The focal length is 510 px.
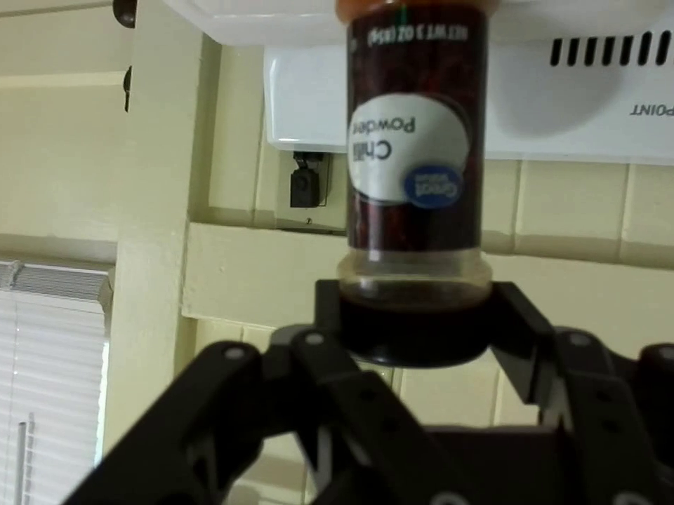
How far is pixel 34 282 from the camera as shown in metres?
0.714

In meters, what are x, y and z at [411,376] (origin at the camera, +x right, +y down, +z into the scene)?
(0.067, 0.113, 0.469)

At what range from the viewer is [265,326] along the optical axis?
0.499m

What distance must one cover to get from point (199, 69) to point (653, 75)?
0.398 m

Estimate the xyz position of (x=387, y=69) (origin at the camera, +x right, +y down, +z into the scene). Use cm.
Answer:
(1.4, -5.2, 14.6)

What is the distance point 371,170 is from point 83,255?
701 millimetres

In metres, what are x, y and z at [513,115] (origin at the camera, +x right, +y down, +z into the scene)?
(0.130, -0.102, 0.387)

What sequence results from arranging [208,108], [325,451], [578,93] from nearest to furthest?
[325,451]
[578,93]
[208,108]

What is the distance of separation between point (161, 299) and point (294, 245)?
0.164 metres

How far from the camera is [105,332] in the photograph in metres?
0.676

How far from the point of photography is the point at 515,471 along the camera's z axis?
0.086 meters

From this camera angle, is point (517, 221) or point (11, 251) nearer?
point (517, 221)

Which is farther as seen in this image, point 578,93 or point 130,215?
point 130,215

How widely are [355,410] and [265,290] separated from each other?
0.414 metres

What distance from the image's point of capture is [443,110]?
0.145 meters

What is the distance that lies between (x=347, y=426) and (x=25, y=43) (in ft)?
2.974

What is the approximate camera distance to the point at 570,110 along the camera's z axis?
373mm

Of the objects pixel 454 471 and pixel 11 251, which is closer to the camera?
pixel 454 471

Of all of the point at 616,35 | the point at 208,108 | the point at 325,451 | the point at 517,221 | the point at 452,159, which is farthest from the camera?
the point at 208,108

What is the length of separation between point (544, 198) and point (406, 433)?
0.395 metres

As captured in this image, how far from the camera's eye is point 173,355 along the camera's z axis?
1.747ft

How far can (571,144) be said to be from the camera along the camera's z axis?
382 mm

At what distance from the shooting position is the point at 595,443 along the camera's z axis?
0.082m
